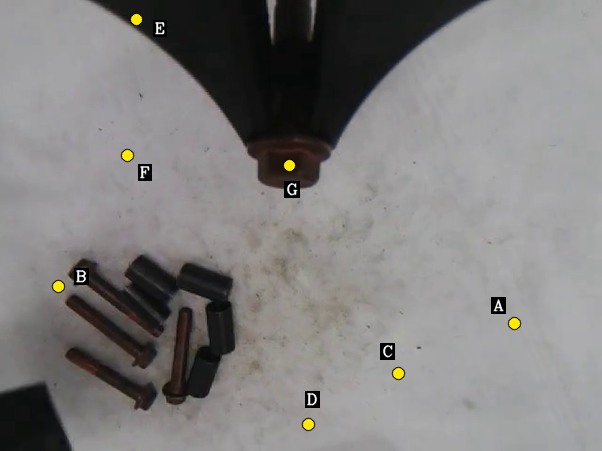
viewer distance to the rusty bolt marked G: 0.106 meters.
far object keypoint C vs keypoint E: Keypoint C.
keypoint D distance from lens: 0.348 meters.
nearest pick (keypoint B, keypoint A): Keypoint A.
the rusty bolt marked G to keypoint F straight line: 0.217 meters.
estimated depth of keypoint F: 0.292 meters.
